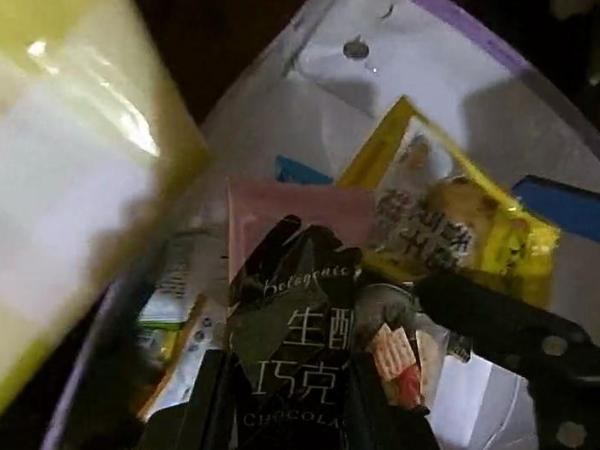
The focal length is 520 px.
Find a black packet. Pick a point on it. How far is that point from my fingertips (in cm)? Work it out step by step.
Where the fingertips would meet: at (283, 364), depth ≈ 13.1 cm
Black packet: at (291, 295), depth ≈ 11.9 cm
Forward = object depth - fingertip depth = 11.9 - 13.1 = -1.2 cm
Right of the fingertips ≈ 0.2 cm
Down from the fingertips ≈ -2.0 cm
Distance = √(forward² + right² + down²) = √((-1.2)² + 0.2² + (-2.0)²) = 2.3 cm
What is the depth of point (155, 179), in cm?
15.6
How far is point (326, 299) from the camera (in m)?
0.118
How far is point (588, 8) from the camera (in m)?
1.351
